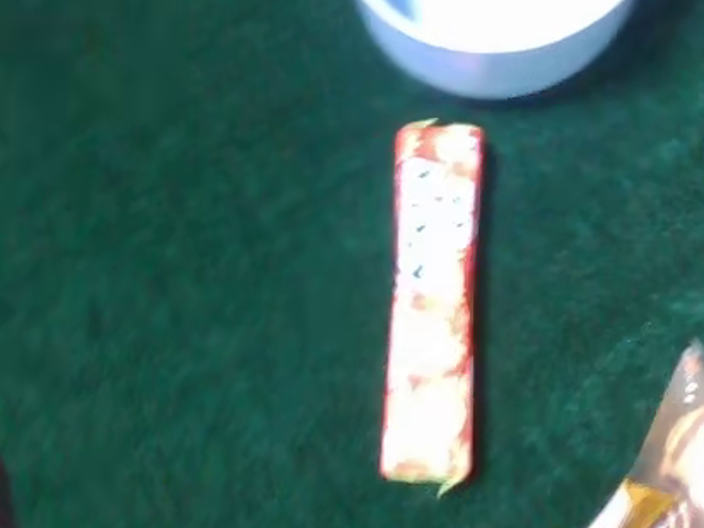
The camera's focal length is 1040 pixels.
What is the distance between the camera and pixel [506, 366]?
37.1 centimeters
How far away from the viewer does pixel [689, 53] sit?
40.1 centimeters
Please report the distance between the lens and pixel [86, 5].
43.4 centimeters
Estimate how far pixel [349, 409] lies from pixel [689, 53] in the physical scene.
19.0 centimeters
So how far away from us is pixel [592, 236] in this picture?
38.2 centimeters
Report the depth value at pixel [349, 409].
37.2 centimeters
What's the length of the vector from pixel [592, 236] to pixel [86, 5]?
22.6 centimeters
From the camera, how far is pixel [670, 193]?
38.4 centimeters
